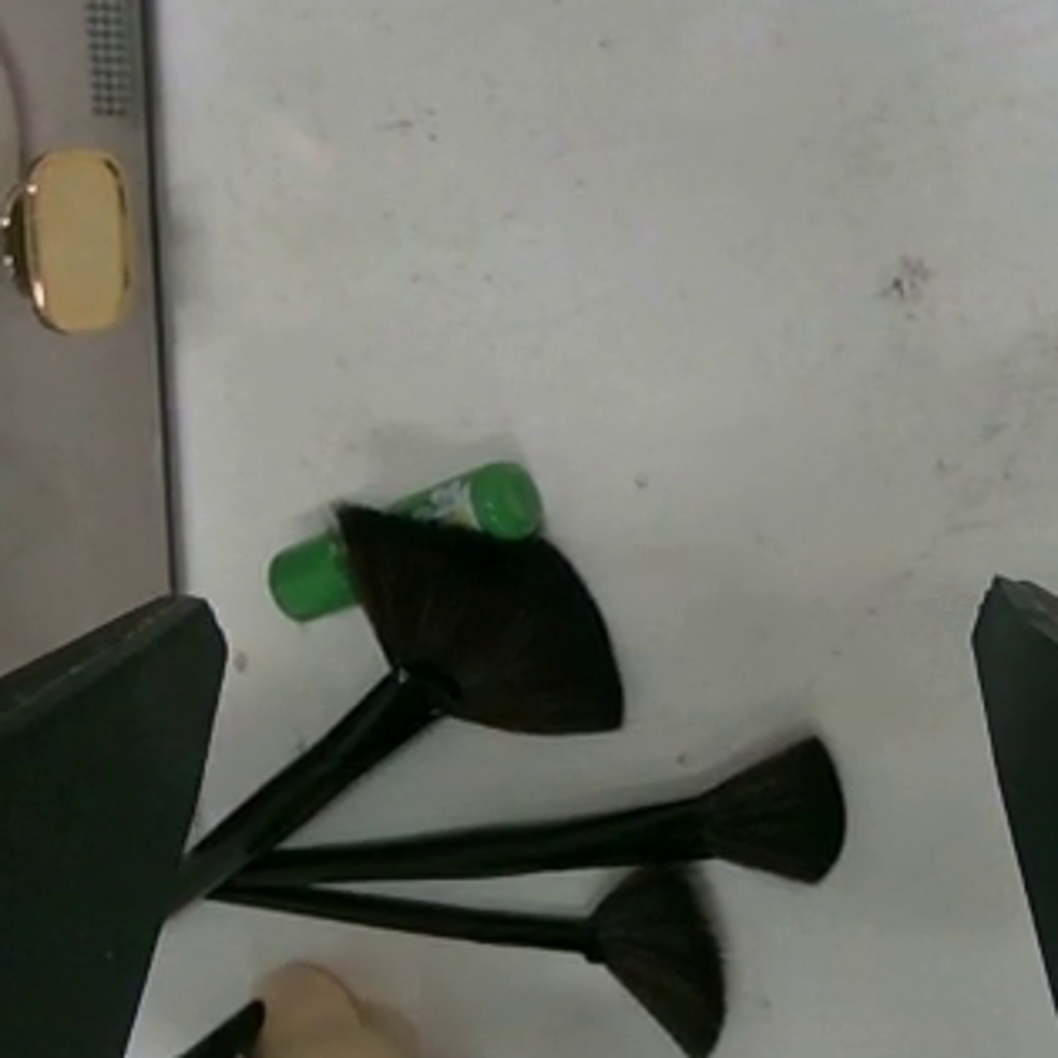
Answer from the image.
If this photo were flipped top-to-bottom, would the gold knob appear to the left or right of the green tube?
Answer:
left
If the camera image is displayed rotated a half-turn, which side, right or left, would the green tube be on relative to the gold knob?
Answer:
left
